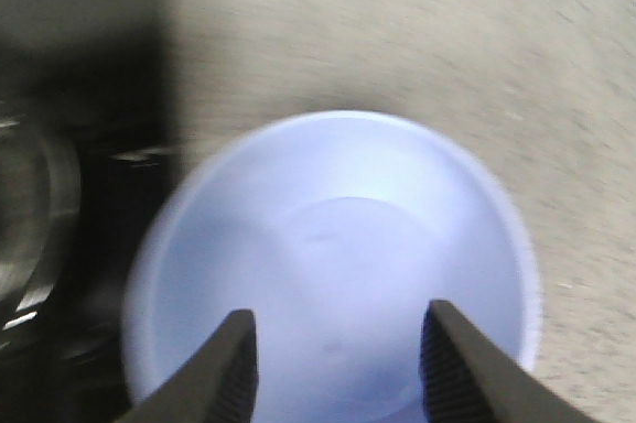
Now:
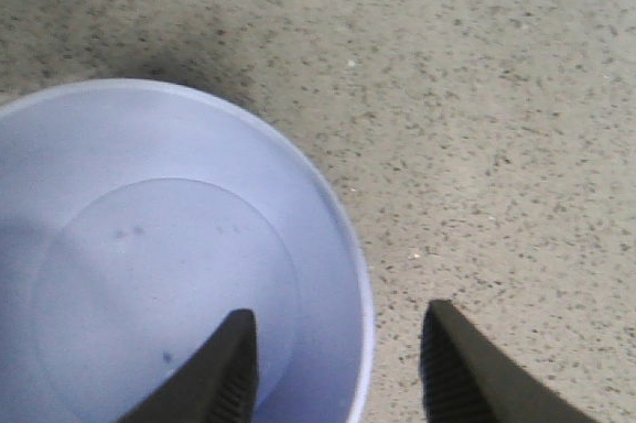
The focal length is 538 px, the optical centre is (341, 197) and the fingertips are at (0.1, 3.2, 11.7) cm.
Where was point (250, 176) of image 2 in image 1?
[429, 198]
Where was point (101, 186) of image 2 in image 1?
[303, 199]
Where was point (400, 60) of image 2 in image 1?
[559, 114]
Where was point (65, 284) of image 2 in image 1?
[263, 274]
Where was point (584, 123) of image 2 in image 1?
out of view
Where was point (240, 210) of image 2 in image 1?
[415, 228]
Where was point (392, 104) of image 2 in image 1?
[550, 150]
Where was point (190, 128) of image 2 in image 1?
[386, 154]
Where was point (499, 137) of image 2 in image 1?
out of view
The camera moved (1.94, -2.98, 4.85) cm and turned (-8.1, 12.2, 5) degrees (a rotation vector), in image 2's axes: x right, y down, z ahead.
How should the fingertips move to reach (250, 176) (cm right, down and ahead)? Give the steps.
Match in image 1: (429, 198)
Lens distortion: small
With the camera's turn undone = (429, 198) rotated by (8.1, -12.2, -5) degrees = (310, 119)
Shift in x = 310 - 250 = 60 px
Pixels from centre = 310 - 341 = -31 px
Depth = (focal length · move right - pixels from centre · move ahead) / shift = (538 · 1.94 - (-31) · 4.85) / 60 = (1043.72 - (-150.35)) / 60 = 1194.07 / 60 = 19.9 cm
Right of the camera = (x - centre x) · depth / focal length = (250 - 341) · 19.9 / 538 = -3.4 cm
Down from the camera = (y - centre y) · depth / focal length = (176 - 197) · 19.9 / 538 = -0.8 cm
From the fingertips = (right, down, depth) - fingertips = (-3.4, -0.8, 19.9) - (0.1, 3.2, 11.7) = (-3.5, -4.0, 8.2) cm
Would the fingertips close on that exact spot? no
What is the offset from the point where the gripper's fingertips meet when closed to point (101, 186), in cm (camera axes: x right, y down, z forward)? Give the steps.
Match in image 1: (303, 199)
Lens distortion: small
With the camera's turn undone = (303, 199) rotated by (8.1, -12.2, -5) degrees = (180, 130)
Shift in x = 180 - 101 = 79 px
Pixels from centre = 180 - 341 = -161 px
Depth = (focal length · move right - pixels from centre · move ahead) / shift = (538 · 1.94 - (-161) · 4.85) / 79 = (1043.72 - (-780.85)) / 79 = 1824.57 / 79 = 23.1 cm
Right of the camera = (x - centre x) · depth / focal length = (101 - 341) · 23.1 / 538 = -10.3 cm
Down from the camera = (y - centre y) · depth / focal length = (186 - 197) · 23.1 / 538 = -0.5 cm
From the fingertips = (right, down, depth) - fingertips = (-10.3, -0.5, 23.1) - (0.1, 3.2, 11.7) = (-10.4, -3.7, 11.4) cm
Would the fingertips close on that exact spot? no
